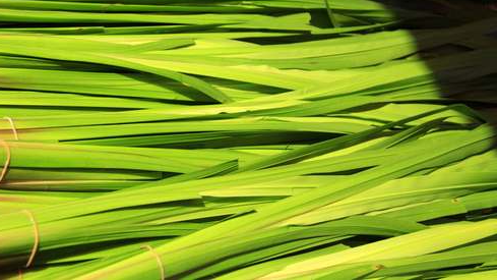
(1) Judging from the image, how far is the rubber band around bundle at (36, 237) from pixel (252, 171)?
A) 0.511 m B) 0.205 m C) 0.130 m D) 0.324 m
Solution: B
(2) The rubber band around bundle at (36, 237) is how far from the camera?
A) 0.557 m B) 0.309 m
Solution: A
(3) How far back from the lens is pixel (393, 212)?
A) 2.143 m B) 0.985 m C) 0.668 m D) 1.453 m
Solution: C
